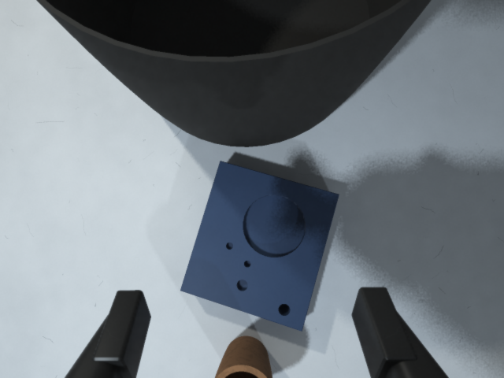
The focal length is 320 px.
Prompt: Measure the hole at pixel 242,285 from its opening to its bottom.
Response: about 0.4 centimeters

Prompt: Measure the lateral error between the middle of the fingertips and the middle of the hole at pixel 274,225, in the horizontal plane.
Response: about 2.8 centimeters

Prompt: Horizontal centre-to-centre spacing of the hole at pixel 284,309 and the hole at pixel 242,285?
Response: about 3.3 centimeters

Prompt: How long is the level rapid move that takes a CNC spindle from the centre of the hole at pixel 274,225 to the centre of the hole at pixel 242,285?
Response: about 4.7 centimeters

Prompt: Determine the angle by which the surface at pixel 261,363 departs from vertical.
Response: about 2°

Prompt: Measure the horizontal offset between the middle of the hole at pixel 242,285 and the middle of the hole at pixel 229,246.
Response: about 2.9 centimeters

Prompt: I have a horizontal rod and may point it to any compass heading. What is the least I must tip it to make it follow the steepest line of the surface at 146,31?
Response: about 0°

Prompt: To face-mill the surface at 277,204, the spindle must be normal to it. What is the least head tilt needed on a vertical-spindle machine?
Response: about 0°

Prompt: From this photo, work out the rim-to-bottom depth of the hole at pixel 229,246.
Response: about 0.4 centimeters

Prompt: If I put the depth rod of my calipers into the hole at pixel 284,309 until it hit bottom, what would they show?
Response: about 1.5 centimeters

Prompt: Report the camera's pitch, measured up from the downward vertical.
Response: about 7°

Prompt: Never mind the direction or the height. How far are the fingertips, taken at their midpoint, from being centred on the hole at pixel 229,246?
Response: about 2.1 centimeters

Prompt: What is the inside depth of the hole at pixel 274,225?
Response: about 0.5 centimeters

